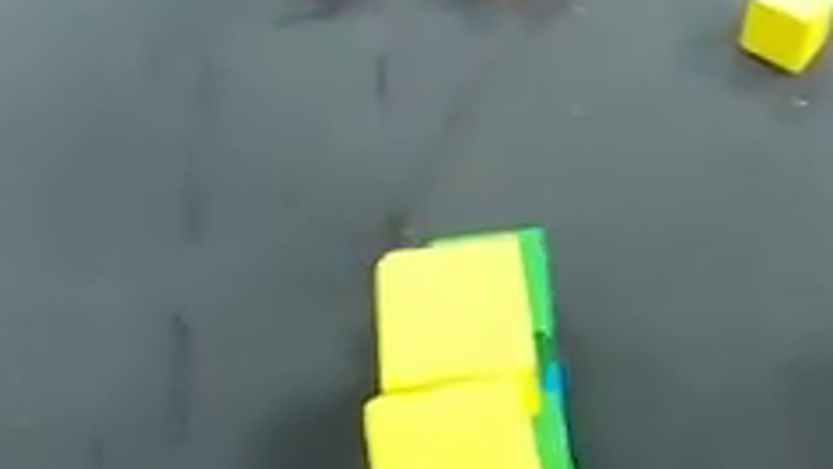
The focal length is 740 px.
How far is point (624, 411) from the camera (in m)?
0.230
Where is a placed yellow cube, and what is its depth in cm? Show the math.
Position in the image: (456, 320)
Endpoints: (380, 332), (533, 322)
Size in pixels = √((533 - 380)² + (332 - 322)²) = 153 px
Physical size ≈ 3.1 cm
Depth = focal length × physical size / size in pixels = 740 × 3.1 / 153 = 15.0 cm
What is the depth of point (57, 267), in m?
0.272
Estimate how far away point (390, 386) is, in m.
0.143
